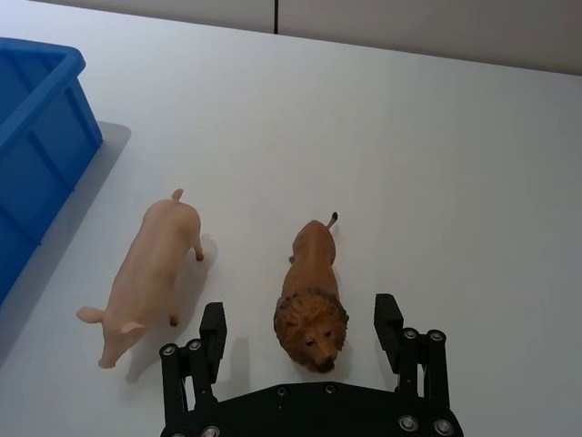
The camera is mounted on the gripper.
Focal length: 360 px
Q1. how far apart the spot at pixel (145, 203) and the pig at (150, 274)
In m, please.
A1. 0.097 metres

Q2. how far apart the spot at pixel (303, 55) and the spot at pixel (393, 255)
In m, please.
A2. 0.255 metres

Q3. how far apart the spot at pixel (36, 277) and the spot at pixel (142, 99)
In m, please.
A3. 0.187 metres

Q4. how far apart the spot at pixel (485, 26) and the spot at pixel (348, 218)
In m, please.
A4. 0.283 metres

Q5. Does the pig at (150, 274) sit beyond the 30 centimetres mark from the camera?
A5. No

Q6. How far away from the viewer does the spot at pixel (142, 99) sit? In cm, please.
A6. 33.3 centimetres

